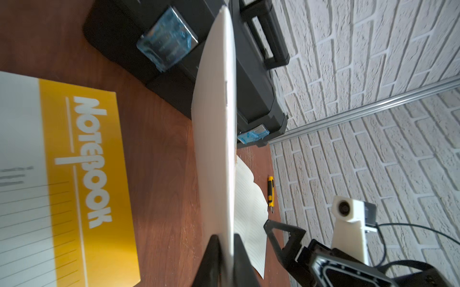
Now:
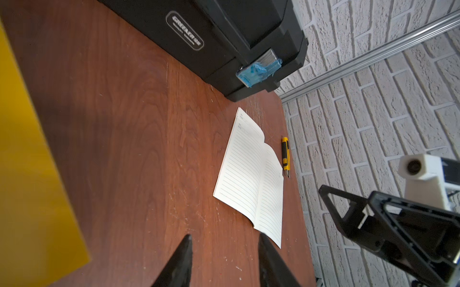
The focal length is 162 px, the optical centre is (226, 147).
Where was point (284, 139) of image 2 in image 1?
[270, 178]
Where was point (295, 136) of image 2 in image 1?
[279, 174]
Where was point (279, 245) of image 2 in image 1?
[261, 275]
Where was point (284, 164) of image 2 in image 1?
[269, 201]
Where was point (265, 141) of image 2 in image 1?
[254, 181]
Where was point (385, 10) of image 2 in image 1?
[345, 89]
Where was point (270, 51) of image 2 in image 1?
[261, 125]
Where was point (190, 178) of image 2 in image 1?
[198, 215]
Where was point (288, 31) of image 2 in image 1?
[274, 116]
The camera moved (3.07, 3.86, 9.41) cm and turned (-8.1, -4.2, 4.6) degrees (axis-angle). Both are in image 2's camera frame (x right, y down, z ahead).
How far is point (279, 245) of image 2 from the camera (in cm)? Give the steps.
In image 1: (261, 275)
Lens distortion: small, but non-square pixels can throw off triangulation
Depth ~ 40.8 cm
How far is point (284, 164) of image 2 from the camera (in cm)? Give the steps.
In image 1: (269, 201)
Lens distortion: small
With the camera's turn undone = (269, 201) rotated by (8.1, 4.2, -4.6) degrees = (284, 173)
Shift in y = 173 - 164 = 9 px, too small to triangulate
Depth ~ 57.1 cm
